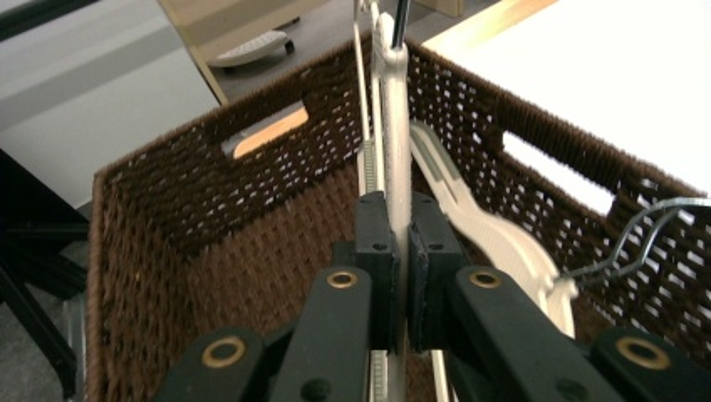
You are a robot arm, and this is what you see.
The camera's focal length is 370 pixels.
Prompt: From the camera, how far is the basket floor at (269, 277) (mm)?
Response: I'd estimate 311mm.

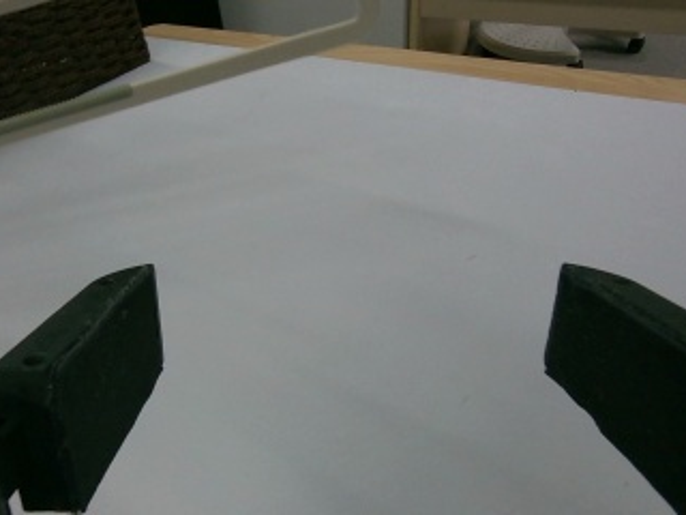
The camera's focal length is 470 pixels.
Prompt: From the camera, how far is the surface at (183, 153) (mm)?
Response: I'd estimate 357mm.

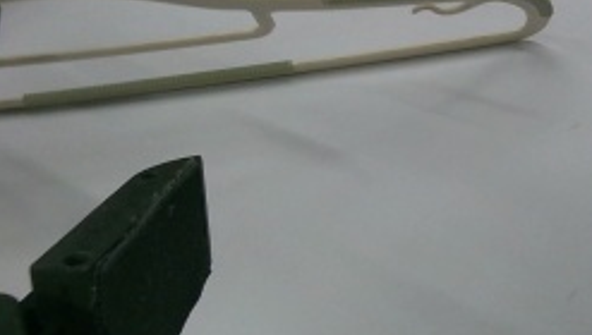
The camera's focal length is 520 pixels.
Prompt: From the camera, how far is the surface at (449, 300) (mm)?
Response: I'd estimate 177mm.

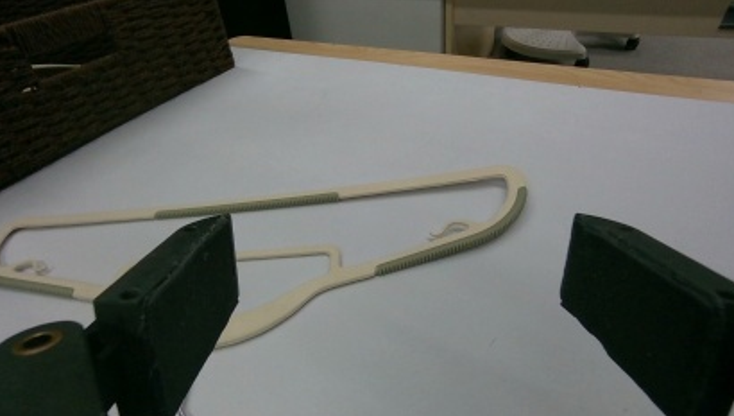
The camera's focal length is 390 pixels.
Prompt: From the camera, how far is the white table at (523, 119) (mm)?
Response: I'd estimate 348mm.

